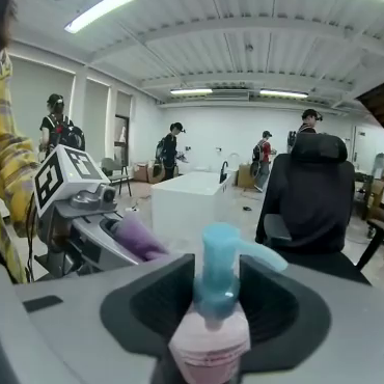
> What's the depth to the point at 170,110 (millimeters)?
around 5195 millimeters
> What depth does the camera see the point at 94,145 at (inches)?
around 143.6 inches
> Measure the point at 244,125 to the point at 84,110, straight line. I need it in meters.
around 4.295 meters
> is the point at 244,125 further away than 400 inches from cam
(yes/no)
no
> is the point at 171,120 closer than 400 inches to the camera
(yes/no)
yes
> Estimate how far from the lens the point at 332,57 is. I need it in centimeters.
around 151.0 centimeters
